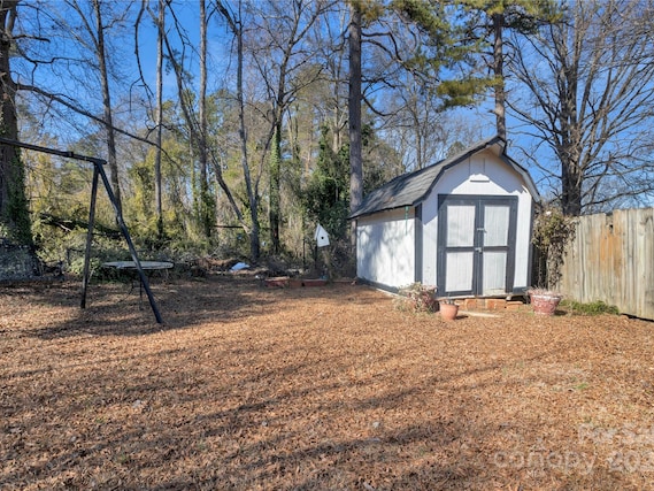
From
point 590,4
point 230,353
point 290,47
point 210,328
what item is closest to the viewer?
point 230,353

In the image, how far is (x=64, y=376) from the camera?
3.36 m

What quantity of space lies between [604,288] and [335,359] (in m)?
5.36

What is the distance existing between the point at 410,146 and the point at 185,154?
42.7 ft

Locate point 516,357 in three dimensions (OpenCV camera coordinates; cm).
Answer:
(208, 122, 405)

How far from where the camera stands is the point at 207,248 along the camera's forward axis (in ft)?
41.0

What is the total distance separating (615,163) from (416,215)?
7969mm

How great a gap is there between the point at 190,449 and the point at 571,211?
12279mm

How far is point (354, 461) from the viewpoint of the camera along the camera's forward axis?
219 centimetres

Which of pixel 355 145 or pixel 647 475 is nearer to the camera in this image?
pixel 647 475

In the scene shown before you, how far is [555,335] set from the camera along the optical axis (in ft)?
16.3

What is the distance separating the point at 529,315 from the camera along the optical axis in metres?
6.28

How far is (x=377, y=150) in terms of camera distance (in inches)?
701

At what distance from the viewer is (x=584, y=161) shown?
36.3ft

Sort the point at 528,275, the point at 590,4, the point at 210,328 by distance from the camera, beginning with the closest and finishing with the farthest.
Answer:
the point at 210,328 → the point at 528,275 → the point at 590,4

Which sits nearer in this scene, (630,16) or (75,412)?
(75,412)

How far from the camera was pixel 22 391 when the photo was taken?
3.03m

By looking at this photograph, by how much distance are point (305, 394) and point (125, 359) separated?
206 cm

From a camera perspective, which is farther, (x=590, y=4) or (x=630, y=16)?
(x=590, y=4)

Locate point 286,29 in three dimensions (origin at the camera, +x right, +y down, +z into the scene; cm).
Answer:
(-144, -774, 1327)

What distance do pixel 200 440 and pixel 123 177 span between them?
22.3 meters

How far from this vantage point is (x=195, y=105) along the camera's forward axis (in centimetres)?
1682

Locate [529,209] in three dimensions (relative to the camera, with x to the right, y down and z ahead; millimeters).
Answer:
(4077, -720, 7446)
